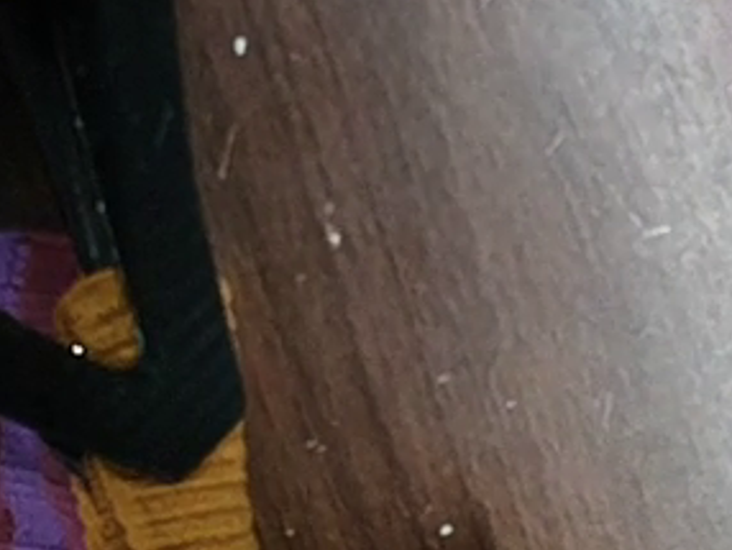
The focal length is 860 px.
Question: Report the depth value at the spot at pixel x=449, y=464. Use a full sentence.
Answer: Looking through the camera, the spot at pixel x=449, y=464 is about 0.11m away.

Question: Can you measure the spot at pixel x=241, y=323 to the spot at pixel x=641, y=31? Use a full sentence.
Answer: The real-world distance between the spot at pixel x=241, y=323 and the spot at pixel x=641, y=31 is approximately 0.07m.

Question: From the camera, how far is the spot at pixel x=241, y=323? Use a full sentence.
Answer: The distance from the camera to the spot at pixel x=241, y=323 is 0.12m.

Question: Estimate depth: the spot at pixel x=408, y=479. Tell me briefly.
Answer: The depth of the spot at pixel x=408, y=479 is 0.12m.

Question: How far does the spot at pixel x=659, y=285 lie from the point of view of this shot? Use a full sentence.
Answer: The spot at pixel x=659, y=285 lies at roughly 0.11m from the camera.

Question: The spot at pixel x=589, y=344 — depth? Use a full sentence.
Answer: Judging by eye, the spot at pixel x=589, y=344 is 0.11m from the camera.

